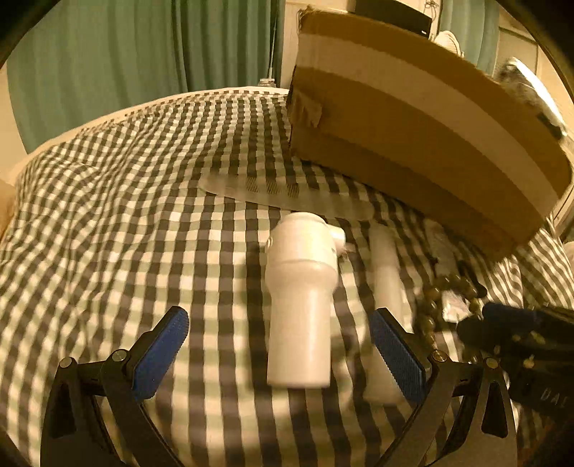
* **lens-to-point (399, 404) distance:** 96 mm
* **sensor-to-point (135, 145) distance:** 241 mm
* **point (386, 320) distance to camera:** 92 mm
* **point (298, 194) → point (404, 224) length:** 105 mm
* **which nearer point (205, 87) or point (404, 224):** point (404, 224)
